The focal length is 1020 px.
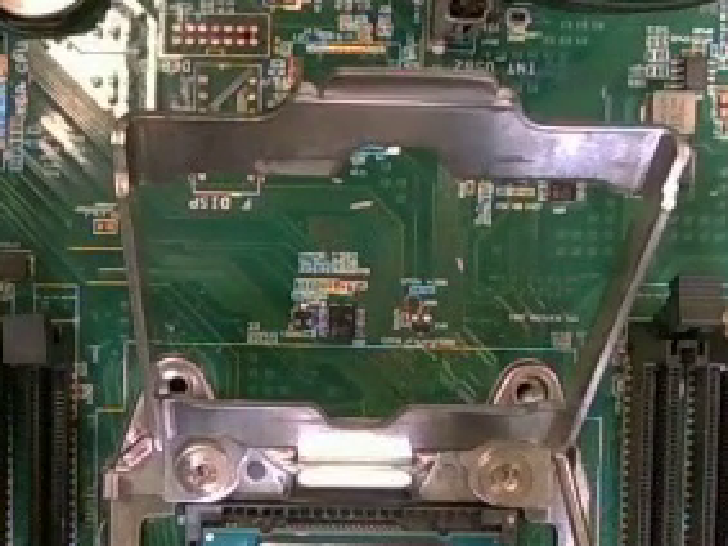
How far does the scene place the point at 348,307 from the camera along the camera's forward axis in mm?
160

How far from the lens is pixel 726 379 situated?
161mm

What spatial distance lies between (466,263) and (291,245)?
2.8cm

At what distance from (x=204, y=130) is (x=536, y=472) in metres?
0.08

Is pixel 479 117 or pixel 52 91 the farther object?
pixel 52 91

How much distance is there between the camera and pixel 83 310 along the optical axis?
0.16m

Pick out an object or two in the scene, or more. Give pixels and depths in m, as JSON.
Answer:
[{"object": "green motherboard", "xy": [217, 263], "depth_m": 0.159}]

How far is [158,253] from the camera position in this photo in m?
0.16

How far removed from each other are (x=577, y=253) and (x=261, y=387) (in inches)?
2.13

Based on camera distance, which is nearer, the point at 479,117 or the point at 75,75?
the point at 479,117

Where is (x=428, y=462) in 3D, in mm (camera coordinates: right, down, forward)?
(10, 29, 155)

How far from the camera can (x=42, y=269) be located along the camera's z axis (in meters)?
0.16

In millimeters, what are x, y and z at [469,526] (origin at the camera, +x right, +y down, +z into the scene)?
(16, 39, 156)

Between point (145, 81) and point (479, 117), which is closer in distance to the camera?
point (479, 117)

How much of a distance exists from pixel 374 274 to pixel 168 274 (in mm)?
32

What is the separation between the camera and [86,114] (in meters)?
0.16

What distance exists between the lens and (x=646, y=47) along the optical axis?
0.547 feet

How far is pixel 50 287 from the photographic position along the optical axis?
156 mm
